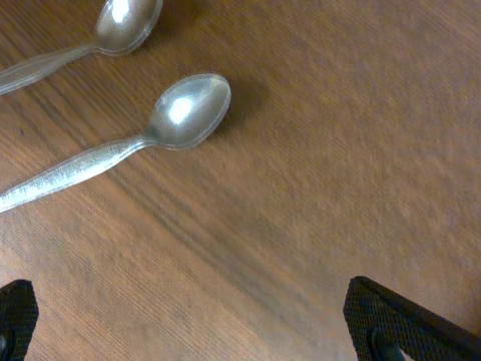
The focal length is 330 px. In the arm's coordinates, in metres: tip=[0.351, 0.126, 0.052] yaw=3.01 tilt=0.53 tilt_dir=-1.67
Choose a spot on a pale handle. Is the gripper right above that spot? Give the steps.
Pale handle: at (26, 73)
Going straight down, the gripper lands at: (194, 260)
Error right in the picture ≈ -0.085 m
Error up in the picture ≈ 0.092 m
Picture right, in the arm's axes = (cos(yaw), sin(yaw)) = (cos(3.01), sin(3.01)) = (-0.991, 0.131)
Picture up, in the arm's axes = (-sin(yaw), cos(yaw)) = (-0.131, -0.991)
Move = error right · picture right + error up · picture up = -0.085 · (-0.991, 0.131) + 0.092 · (-0.131, -0.991) = (0.072, -0.102) m
Target = tip + move = (0.351, 0.126) + (0.072, -0.102) = (0.423, 0.024) m
Distance to move = √(0.072² + (-0.102)²) = 0.125 m
Lined up (within 0.02 m)? 0.125 ≥ 0.02, so no
